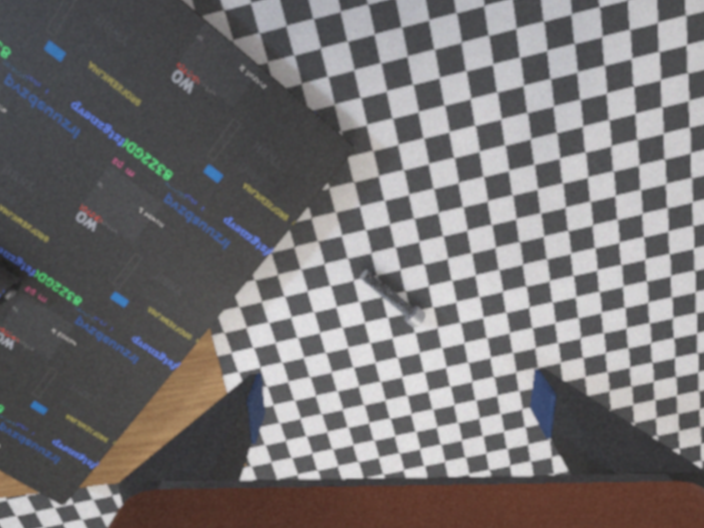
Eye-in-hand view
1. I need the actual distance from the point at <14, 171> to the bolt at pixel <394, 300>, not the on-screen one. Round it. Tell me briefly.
The distance separating the point at <14, 171> and the bolt at pixel <394, 300> is roughly 7 inches.
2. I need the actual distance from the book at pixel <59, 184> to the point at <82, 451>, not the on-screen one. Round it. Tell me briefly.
The distance separating the book at pixel <59, 184> and the point at <82, 451> is roughly 5 inches.
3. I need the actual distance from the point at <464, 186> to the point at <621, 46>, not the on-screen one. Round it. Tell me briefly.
The distance separating the point at <464, 186> and the point at <621, 46> is roughly 3 inches.
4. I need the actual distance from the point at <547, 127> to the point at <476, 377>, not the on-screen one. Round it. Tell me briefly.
The distance separating the point at <547, 127> and the point at <476, 377> is roughly 5 inches.
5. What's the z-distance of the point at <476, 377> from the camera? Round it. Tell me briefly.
The estimated depth of the point at <476, 377> from the camera is 9 inches.
